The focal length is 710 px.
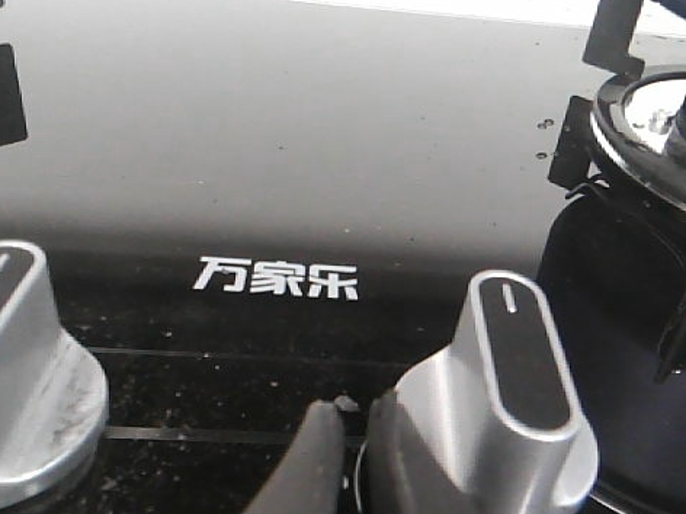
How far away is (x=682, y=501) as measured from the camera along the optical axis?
0.16 metres

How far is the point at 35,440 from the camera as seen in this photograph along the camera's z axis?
0.13m

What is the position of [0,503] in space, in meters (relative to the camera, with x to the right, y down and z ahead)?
(-0.057, 0.041, 0.123)

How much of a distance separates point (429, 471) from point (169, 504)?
0.07 m

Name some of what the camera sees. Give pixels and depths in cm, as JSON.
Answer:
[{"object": "silver knob", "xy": [512, 398], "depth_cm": 12.5}]

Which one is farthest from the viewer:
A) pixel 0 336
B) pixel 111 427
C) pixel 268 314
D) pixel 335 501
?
pixel 268 314

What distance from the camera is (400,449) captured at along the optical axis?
0.10 metres

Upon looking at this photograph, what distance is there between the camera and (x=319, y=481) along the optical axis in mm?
86

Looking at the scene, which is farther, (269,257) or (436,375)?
(269,257)

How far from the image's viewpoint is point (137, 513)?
141 millimetres

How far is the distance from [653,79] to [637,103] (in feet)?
0.10

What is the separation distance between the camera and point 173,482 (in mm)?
148

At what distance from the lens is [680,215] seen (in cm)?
25.0

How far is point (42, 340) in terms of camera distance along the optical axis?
0.454 ft

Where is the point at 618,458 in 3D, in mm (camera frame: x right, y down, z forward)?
(63, 46, 165)

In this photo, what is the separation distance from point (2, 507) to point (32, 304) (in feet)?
0.12

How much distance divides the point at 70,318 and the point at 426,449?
4.79 inches

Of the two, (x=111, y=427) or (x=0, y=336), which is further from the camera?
(x=111, y=427)
